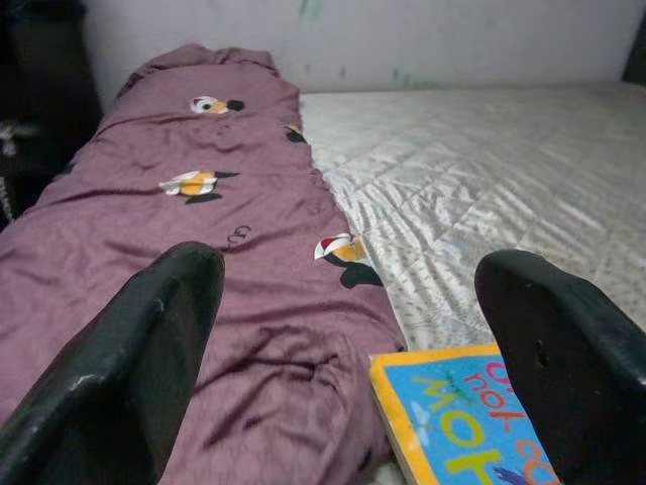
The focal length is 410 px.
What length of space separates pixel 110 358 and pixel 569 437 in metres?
0.07

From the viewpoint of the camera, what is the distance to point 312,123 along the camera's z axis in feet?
3.46

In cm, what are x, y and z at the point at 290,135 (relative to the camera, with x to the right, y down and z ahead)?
(-7.4, -22.1, 84.4)

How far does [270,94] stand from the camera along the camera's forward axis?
3.666 ft

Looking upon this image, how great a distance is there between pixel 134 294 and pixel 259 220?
1.693 feet

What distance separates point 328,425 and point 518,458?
5.59 inches

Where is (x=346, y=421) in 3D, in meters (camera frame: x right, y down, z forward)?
(0.012, 0.107, 0.249)

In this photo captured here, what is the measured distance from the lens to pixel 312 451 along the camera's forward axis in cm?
24.1

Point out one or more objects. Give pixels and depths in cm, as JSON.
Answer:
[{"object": "book", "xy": [454, 423], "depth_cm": 30.5}]

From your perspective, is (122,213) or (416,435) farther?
(122,213)

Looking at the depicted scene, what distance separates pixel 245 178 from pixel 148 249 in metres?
0.24

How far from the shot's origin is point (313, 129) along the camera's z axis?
1.01 m

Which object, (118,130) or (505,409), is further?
(118,130)

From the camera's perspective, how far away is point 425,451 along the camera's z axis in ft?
0.92

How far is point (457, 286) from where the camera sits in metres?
0.48

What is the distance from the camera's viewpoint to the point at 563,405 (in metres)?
0.07

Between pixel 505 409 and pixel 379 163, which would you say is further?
pixel 379 163

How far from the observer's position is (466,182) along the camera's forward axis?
739mm
